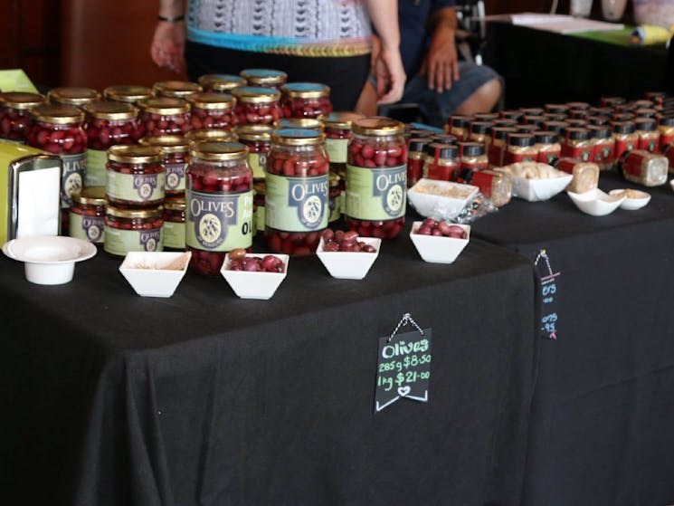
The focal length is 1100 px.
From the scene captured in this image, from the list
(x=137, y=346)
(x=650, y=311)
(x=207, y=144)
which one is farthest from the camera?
(x=650, y=311)

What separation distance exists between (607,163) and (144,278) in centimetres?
117

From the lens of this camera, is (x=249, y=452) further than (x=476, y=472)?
No

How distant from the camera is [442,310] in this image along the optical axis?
148cm

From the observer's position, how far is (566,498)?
183 centimetres

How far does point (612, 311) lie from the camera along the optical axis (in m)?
1.82

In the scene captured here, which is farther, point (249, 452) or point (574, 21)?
point (574, 21)

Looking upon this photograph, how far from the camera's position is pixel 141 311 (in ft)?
4.30

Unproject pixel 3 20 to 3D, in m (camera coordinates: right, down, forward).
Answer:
(-1.25, -0.87, 4.11)

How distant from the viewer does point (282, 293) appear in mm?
1398

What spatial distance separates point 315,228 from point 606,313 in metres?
0.57

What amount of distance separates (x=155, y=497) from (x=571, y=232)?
857 mm

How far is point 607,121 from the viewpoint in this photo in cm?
226

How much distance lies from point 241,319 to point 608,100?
142 cm

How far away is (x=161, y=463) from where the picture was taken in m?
1.21

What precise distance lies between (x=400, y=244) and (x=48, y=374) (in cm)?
58

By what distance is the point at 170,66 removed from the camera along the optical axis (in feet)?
8.55

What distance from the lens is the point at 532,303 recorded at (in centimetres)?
159

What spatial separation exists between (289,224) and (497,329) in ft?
1.09

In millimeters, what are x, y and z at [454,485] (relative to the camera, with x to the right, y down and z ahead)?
(167, 330, 1558)

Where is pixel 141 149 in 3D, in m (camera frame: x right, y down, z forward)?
(-0.26, -0.14, 1.47)

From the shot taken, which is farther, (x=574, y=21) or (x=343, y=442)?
(x=574, y=21)

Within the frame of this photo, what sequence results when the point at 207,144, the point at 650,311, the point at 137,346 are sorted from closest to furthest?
1. the point at 137,346
2. the point at 207,144
3. the point at 650,311
